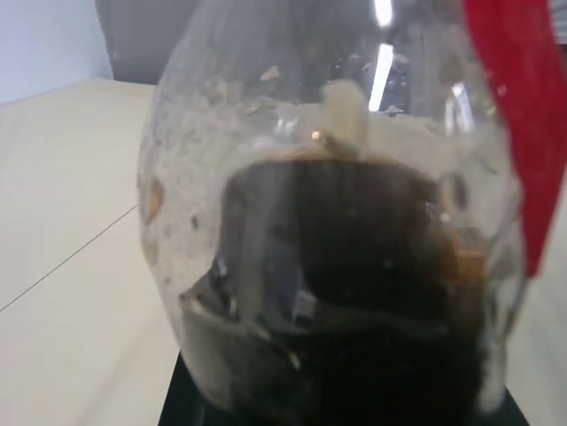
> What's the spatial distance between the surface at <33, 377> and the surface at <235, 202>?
Between the surface at <33, 377> and the surface at <235, 202>, the distance is 0.142 meters.
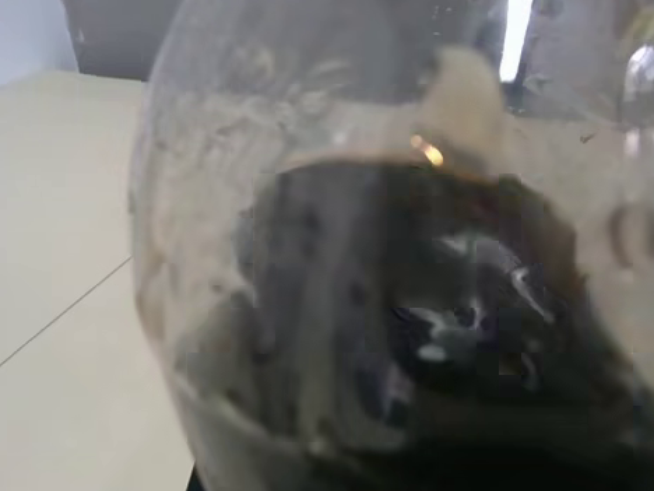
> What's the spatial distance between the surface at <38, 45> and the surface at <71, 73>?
Between the surface at <38, 45> and the surface at <71, 73>, the distance is 0.051 meters.
